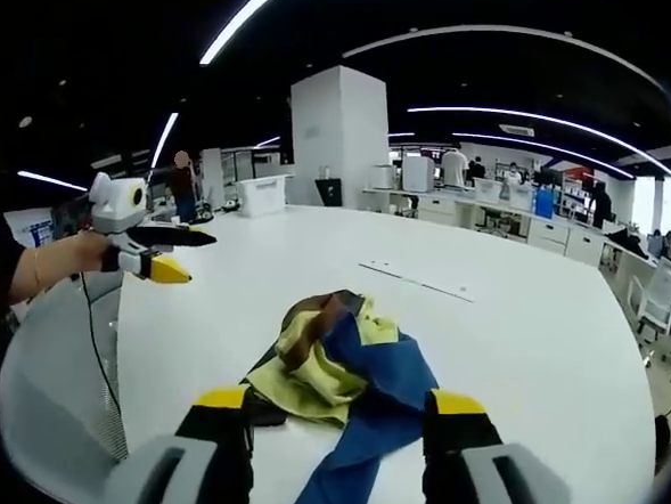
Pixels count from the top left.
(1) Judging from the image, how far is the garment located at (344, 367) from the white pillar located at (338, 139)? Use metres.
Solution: approximately 2.95m
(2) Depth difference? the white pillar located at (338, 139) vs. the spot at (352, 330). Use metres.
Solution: approximately 2.51m
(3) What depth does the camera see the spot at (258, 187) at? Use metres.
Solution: approximately 1.31m
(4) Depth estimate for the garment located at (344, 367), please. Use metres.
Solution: approximately 0.22m
